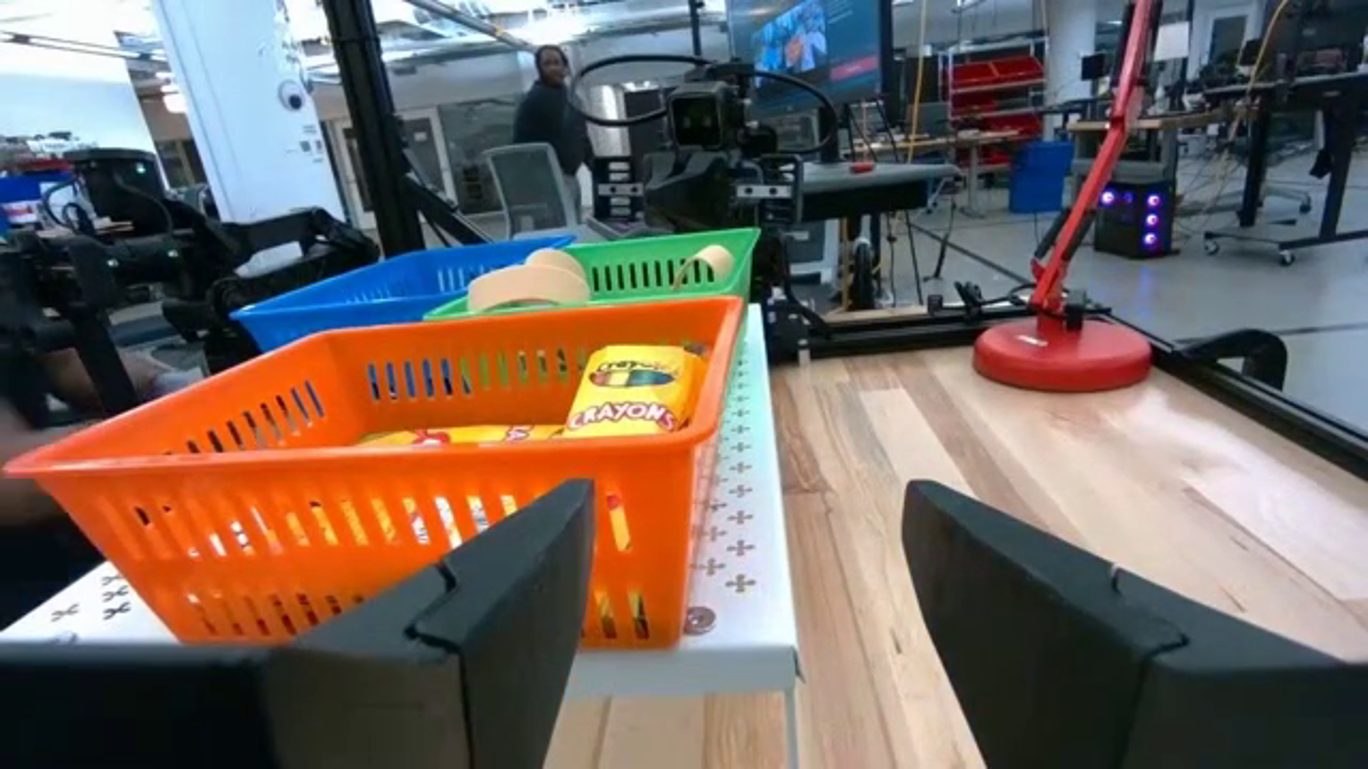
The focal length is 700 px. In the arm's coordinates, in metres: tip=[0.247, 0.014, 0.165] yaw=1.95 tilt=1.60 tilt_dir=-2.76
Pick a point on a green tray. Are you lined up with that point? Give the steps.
Green tray: at (629, 265)
Going straight down, the gripper lands: below the image
Offset right in the image ≈ -0.041 m
Offset up in the image ≈ 0.265 m
Image right, in the arm's axes = (cos(yaw), sin(yaw)) = (cos(1.95), sin(1.95)) = (-0.370, 0.929)
Image up, in the arm's axes = (-sin(yaw), cos(yaw)) = (-0.929, -0.370)
Move = offset right · image right + offset up · image up = -0.041 · (-0.370, 0.929) + 0.265 · (-0.929, -0.370) = (-0.231, -0.136) m
New position = tip + move = (0.247, 0.014) + (-0.231, -0.136) = (0.016, -0.122) m
Length of the move = √((-0.231)² + (-0.136)²) = 0.268 m
Lined up (within 0.02 m)? 0.268 ≥ 0.02, so no
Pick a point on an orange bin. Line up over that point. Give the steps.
Orange bin: at (259, 522)
Going straight down, the gripper lands: below the image
Offset right in the image ≈ -0.105 m
Offset up in the image ≈ 0.034 m
Image right, in the arm's axes = (cos(yaw), sin(yaw)) = (cos(1.95), sin(1.95)) = (-0.370, 0.929)
Image up, in the arm's axes = (-sin(yaw), cos(yaw)) = (-0.929, -0.370)
Move = offset right · image right + offset up · image up = -0.105 · (-0.370, 0.929) + 0.034 · (-0.929, -0.370) = (0.007, -0.110) m
New position = tip + move = (0.247, 0.014) + (0.007, -0.110) = (0.254, -0.096) m
Length of the move = √(0.007² + (-0.110)²) = 0.110 m
Already lined up (within 0.02 m)? 0.110 ≥ 0.02, so no
